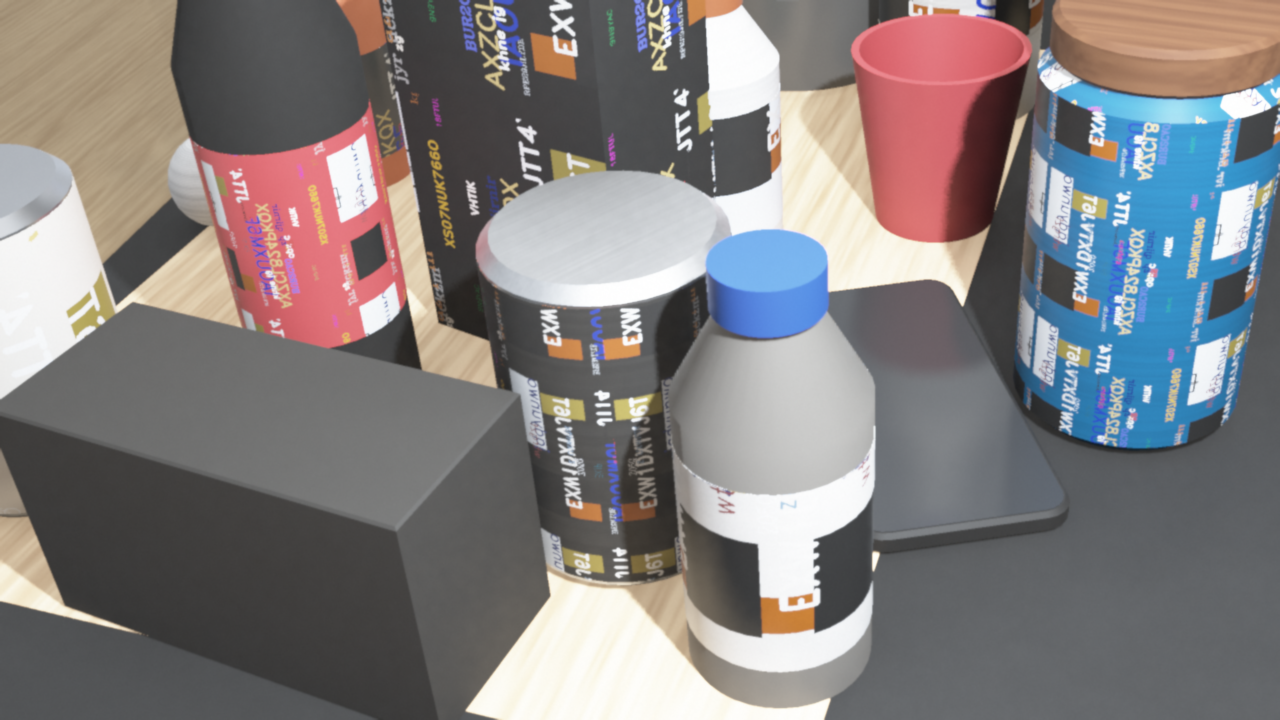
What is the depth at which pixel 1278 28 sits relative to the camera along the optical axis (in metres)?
0.422

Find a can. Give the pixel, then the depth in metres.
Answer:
(600, 356), 0.407 metres

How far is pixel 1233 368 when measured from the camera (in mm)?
483

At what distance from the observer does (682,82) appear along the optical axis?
51.7 cm

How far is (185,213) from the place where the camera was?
66.2 centimetres

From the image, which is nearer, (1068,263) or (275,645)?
(275,645)

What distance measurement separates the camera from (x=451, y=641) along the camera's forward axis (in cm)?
40.7

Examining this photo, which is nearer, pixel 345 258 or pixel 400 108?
pixel 345 258

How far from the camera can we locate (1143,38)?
0.423 metres

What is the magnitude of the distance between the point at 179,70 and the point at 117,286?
200 mm

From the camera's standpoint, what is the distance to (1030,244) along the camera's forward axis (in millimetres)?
483

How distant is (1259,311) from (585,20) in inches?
11.05

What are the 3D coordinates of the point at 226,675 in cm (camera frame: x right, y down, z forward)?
(-12.4, 9.4, 44.3)

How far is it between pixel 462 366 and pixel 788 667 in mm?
211

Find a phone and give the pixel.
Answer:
[943, 424]

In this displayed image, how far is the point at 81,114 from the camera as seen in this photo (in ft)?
7.793

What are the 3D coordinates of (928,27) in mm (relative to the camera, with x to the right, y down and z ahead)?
(121, -139, 621)

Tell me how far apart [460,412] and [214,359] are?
0.084 m
